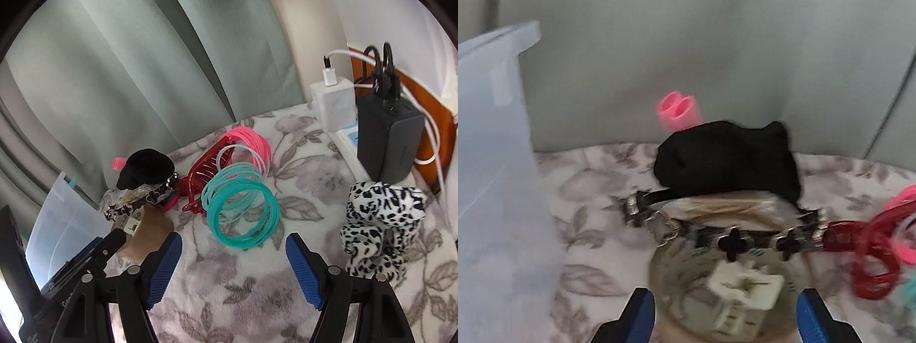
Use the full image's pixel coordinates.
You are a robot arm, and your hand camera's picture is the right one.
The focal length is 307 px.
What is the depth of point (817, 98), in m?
0.25
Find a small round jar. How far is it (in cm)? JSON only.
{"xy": [730, 322], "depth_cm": 13.6}
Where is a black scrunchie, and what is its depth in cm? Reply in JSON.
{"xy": [725, 168], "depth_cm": 17.9}
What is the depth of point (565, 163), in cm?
28.2
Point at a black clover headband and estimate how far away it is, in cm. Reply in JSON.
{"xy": [725, 236], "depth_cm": 13.5}
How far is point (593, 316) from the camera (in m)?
0.17
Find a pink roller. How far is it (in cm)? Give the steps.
Pixel: (677, 114)
Edge pixels: (658, 118), (696, 104)
Span in pixels = √((696 − 658)² + (118 − 104)²) = 40 px
Real span ≈ 2.7 cm
Distance = focal length × real span ÷ span in pixels = 307 × 2.7 ÷ 40 = 20.7 cm
